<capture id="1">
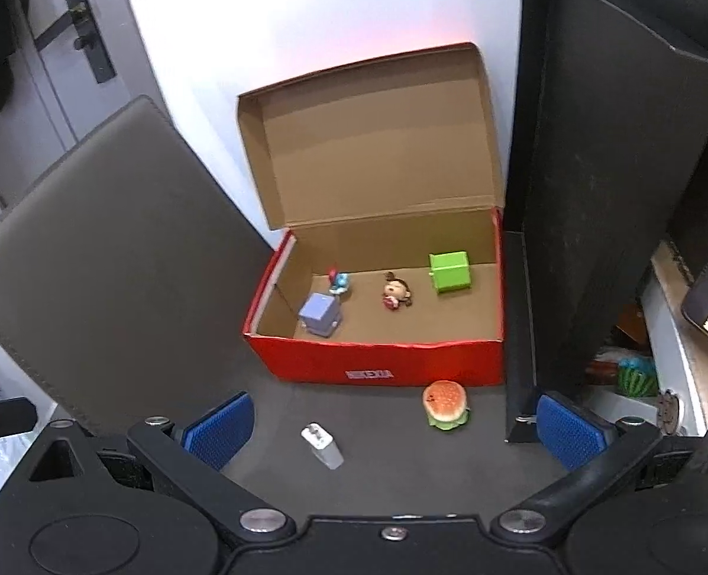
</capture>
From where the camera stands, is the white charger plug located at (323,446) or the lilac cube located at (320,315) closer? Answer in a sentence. Of the white charger plug located at (323,446) and the lilac cube located at (320,315), the camera is closer to the white charger plug.
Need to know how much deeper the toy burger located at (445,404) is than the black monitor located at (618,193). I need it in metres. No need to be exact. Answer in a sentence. Measured from the camera, the toy burger located at (445,404) sits behind the black monitor located at (618,193) by 0.22 m.
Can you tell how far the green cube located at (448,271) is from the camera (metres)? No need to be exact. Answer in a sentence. Seen from the camera, the green cube located at (448,271) lies at a depth of 0.58 m.
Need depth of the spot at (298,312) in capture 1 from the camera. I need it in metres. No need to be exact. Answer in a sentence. From where the picture was taken, the spot at (298,312) in capture 1 is about 0.65 m away.
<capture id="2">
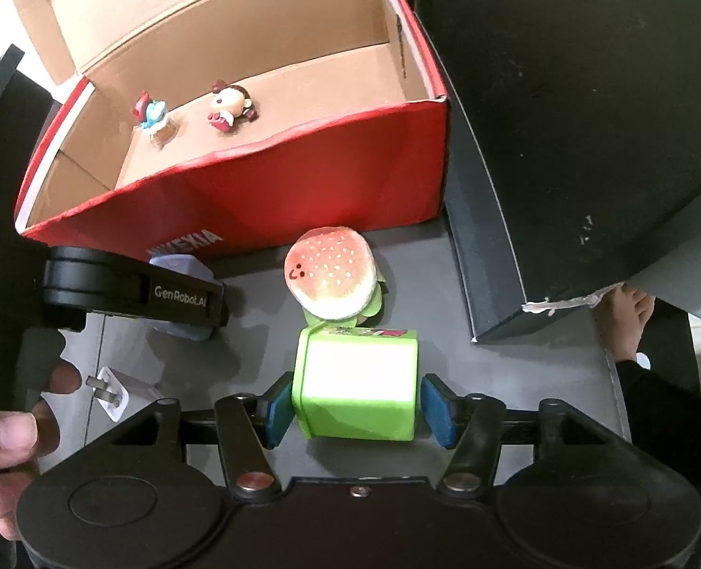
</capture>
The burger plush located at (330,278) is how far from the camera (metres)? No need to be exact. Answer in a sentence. The burger plush located at (330,278) sits 0.17 m from the camera.
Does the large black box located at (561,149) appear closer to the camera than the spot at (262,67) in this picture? Yes.
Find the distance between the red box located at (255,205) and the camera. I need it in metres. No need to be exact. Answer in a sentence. The z-distance from the camera to the red box located at (255,205) is 0.18 m.
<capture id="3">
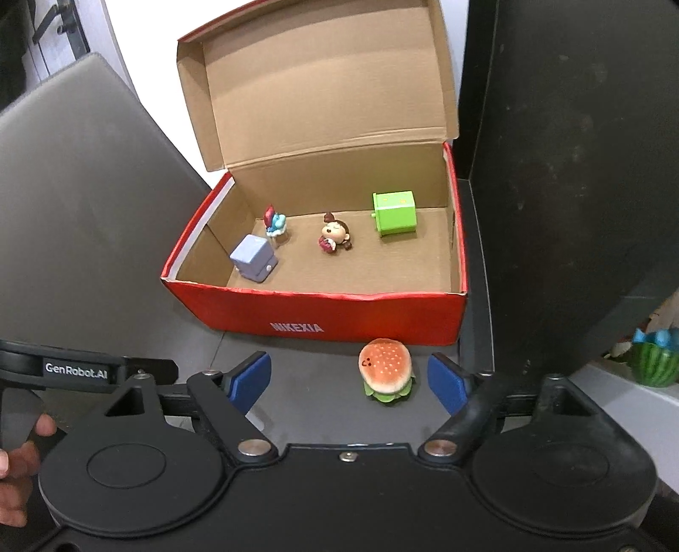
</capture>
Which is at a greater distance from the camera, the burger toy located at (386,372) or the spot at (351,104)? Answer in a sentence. Between the burger toy located at (386,372) and the spot at (351,104), the greater distance from the camera belongs to the spot at (351,104).
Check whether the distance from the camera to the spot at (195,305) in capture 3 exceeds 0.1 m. Yes.
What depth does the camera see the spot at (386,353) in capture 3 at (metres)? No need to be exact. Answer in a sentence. The camera is separated from the spot at (386,353) in capture 3 by 0.28 m.
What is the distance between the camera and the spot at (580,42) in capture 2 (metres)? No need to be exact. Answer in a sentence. The camera's distance to the spot at (580,42) in capture 2 comes out to 0.09 m.
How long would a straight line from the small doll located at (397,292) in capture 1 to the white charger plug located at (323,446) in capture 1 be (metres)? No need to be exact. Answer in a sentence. The Euclidean distance from the small doll located at (397,292) in capture 1 to the white charger plug located at (323,446) in capture 1 measures 0.24 m.
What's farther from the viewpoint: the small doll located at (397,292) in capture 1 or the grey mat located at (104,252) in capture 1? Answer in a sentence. Checking the small doll located at (397,292) in capture 1 against the grey mat located at (104,252) in capture 1, the farther from the camera turns out to be the small doll.
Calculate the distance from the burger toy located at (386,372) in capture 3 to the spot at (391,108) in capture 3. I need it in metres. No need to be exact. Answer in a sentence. The distance from the burger toy located at (386,372) in capture 3 to the spot at (391,108) in capture 3 is 0.28 m.
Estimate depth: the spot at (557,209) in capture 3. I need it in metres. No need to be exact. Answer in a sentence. From the look of it, the spot at (557,209) in capture 3 is 0.18 m from the camera.
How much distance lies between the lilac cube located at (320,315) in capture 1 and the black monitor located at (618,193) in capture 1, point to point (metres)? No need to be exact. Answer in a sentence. The lilac cube located at (320,315) in capture 1 and the black monitor located at (618,193) in capture 1 are 0.42 m apart.
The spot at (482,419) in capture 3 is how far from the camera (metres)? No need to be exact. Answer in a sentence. The spot at (482,419) in capture 3 has a depth from the camera of 0.07 m.
